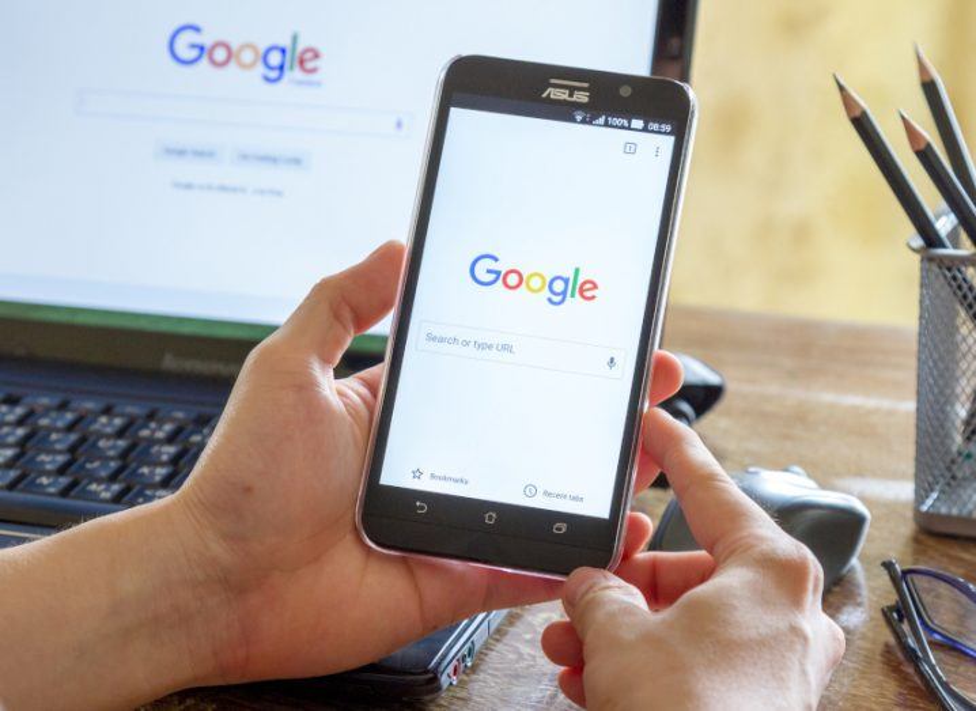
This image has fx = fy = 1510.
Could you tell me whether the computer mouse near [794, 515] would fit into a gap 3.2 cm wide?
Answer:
no
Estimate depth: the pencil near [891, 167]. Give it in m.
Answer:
approximately 0.645 m
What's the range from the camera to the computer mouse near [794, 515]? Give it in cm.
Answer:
approximately 60.1 cm
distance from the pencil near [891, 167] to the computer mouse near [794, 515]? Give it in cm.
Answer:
approximately 15.9 cm
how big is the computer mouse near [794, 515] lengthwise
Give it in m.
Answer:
approximately 0.082 m
